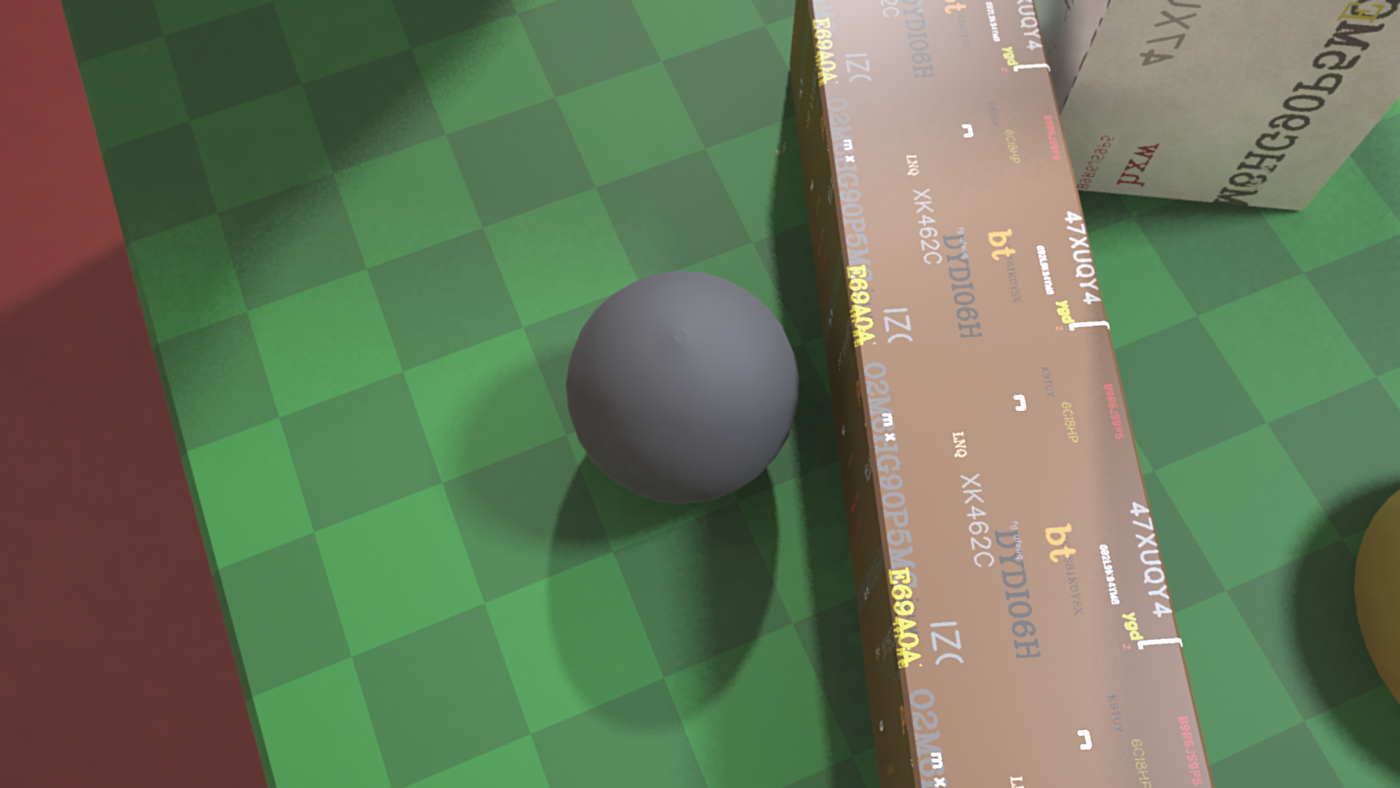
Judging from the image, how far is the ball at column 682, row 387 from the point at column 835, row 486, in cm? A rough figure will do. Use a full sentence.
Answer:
The direct distance between the ball at column 682, row 387 and the point at column 835, row 486 works out to 5 centimeters.
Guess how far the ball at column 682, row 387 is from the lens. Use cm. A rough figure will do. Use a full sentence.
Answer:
The camera sees the ball at column 682, row 387 at a depth of 20 centimeters.
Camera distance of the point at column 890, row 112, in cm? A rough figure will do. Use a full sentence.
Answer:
In this image, the depth of the point at column 890, row 112 is roughly 23 centimeters.
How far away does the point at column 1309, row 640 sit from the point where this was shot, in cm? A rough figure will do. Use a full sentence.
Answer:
The distance between the lens and the point at column 1309, row 640 is 23 centimeters.
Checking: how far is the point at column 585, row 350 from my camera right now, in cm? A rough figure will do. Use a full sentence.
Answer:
The range from the camera to the point at column 585, row 350 is 21 centimeters.
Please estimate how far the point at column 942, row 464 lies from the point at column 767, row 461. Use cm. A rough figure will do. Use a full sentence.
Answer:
The actual distance between the point at column 942, row 464 and the point at column 767, row 461 is close to 3 centimeters.
